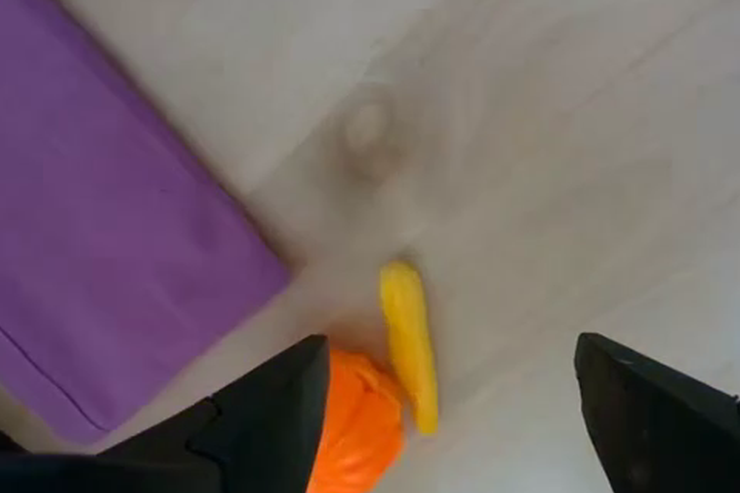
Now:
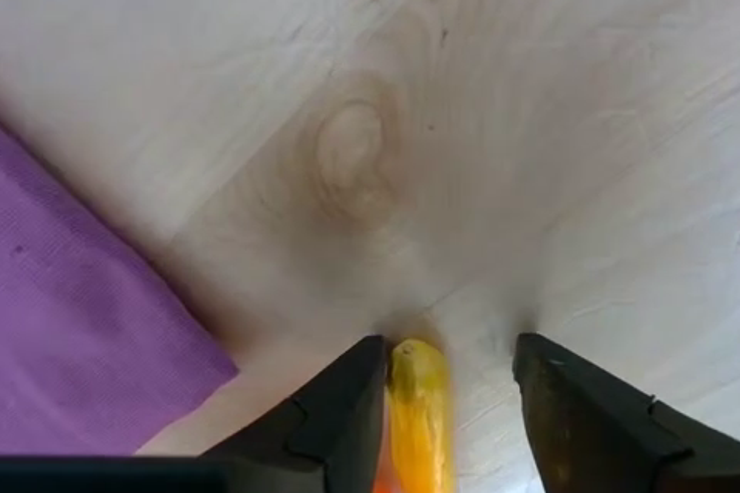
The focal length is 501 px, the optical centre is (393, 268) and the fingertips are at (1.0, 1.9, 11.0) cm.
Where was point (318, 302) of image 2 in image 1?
[346, 238]
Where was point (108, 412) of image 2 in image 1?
[210, 308]
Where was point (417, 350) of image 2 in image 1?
[399, 270]
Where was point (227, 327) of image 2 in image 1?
[287, 252]
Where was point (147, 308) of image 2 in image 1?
[237, 240]
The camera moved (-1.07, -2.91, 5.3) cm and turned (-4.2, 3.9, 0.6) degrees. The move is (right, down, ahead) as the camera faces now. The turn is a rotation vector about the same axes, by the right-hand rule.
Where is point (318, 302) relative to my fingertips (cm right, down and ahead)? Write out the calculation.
Same point in image 1: (346, 238)
Lens distortion: small
With the camera's turn undone = (346, 238) rotated by (4.2, -3.9, -0.6) degrees = (310, 201)
Shift in y = 201 - 302 = -101 px
Pixels from centre = 201 - 268 = -67 px
Depth = (focal length * move down - pixels from centre * move ahead) / shift = (501 * (-2.91) - (-67) * 5.3) / (-101) = (-1457.91 - (-355.1)) / (-101) = -1102.81 / (-101) = 10.9 cm
Right of the camera = (x - centre x) * depth / focal length = (318 - 393) * 10.9 / 501 = -1.6 cm
Down from the camera = (y - centre y) * depth / focal length = (302 - 268) * 10.9 / 501 = 0.7 cm
From the fingertips = (right, down, depth) - fingertips = (-1.6, 0.7, 10.9) - (1.0, 1.9, 11.0) = (-2.6, -1.2, -0.1) cm
If I closed now, would that point be between the fingertips? maybe
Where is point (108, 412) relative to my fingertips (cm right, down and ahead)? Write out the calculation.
Same point in image 1: (210, 308)
Lens distortion: small
With the camera's turn undone = (210, 308) rotated by (4.2, -3.9, -0.6) degrees = (171, 274)
Shift in y = 274 - 412 = -138 px
Pixels from centre = 274 - 268 = 6 px
Depth = (focal length * move down - pixels from centre * move ahead) / shift = (501 * (-2.91) - 6 * 5.3) / (-138) = (-1457.91 - 31.8) / (-138) = -1489.71 / (-138) = 10.8 cm
Right of the camera = (x - centre x) * depth / focal length = (108 - 393) * 10.8 / 501 = -6.1 cm
Down from the camera = (y - centre y) * depth / focal length = (412 - 268) * 10.8 / 501 = 3.1 cm
From the fingertips = (right, down, depth) - fingertips = (-6.1, 3.1, 10.8) - (1.0, 1.9, 11.0) = (-7.1, 1.2, -0.2) cm
If I closed now, would that point be between the fingertips? no
